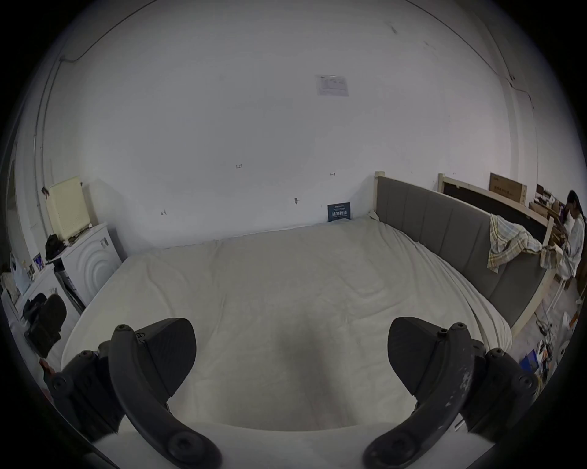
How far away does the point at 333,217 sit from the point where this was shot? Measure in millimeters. ~1252 mm.
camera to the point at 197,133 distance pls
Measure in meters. ~0.873 m.
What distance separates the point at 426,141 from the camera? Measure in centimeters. ~108.0 cm.
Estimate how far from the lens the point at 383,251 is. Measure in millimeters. ~767 mm.
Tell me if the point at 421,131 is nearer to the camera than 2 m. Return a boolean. True
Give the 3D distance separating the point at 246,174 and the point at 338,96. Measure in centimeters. ~82.2 cm.
